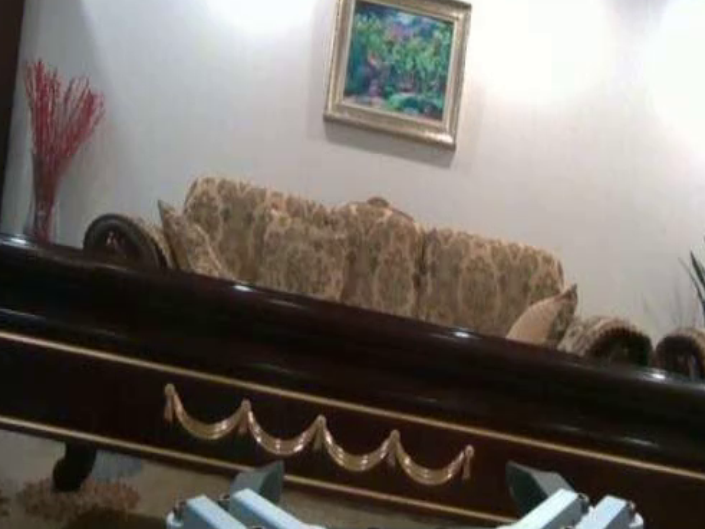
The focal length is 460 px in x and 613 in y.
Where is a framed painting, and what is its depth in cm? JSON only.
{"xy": [397, 59], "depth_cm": 273.5}
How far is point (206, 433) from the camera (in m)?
0.67
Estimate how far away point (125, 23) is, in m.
2.71
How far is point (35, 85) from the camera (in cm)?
245.5
